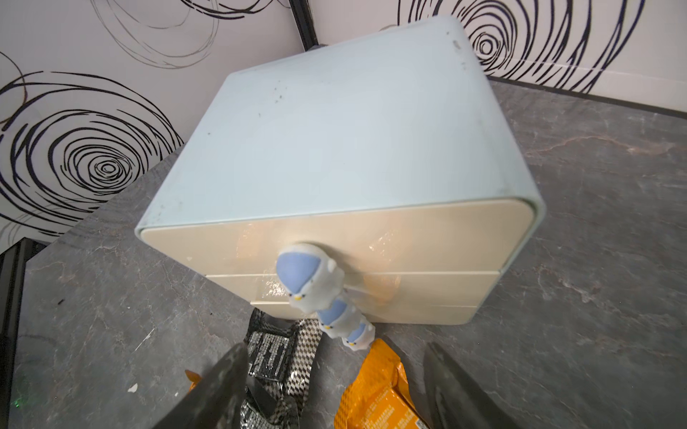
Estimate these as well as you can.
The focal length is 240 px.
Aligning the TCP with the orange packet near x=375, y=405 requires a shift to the right.
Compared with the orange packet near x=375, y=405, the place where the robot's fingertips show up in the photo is higher.
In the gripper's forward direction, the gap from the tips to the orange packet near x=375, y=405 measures 3 cm.
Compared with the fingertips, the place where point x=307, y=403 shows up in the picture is lower.
